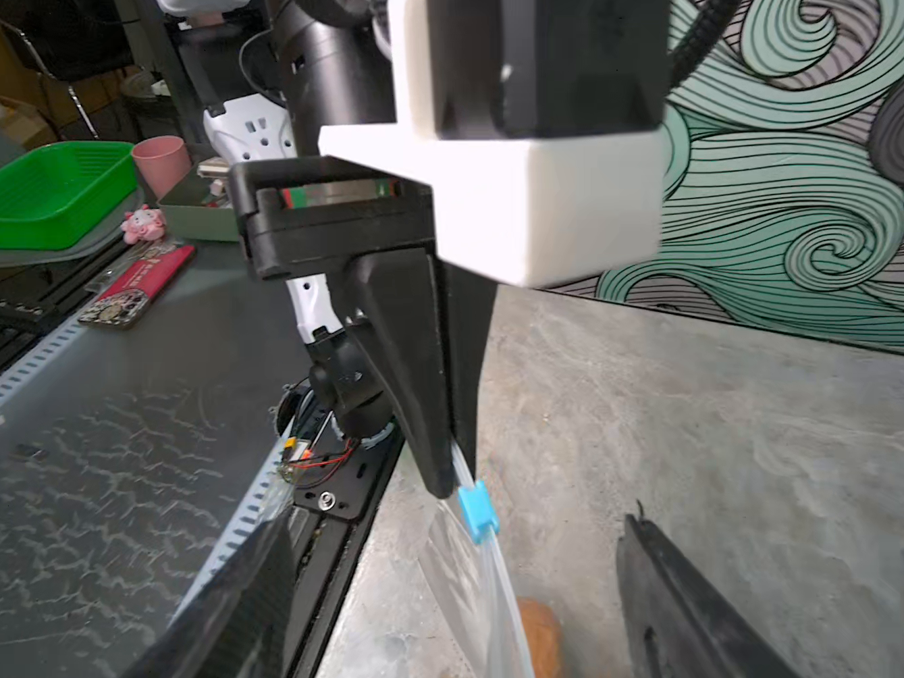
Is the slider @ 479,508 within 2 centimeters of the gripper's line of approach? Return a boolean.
False

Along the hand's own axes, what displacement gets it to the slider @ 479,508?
0.5 centimeters to the right, 3.0 centimeters down and 3.4 centimeters forward

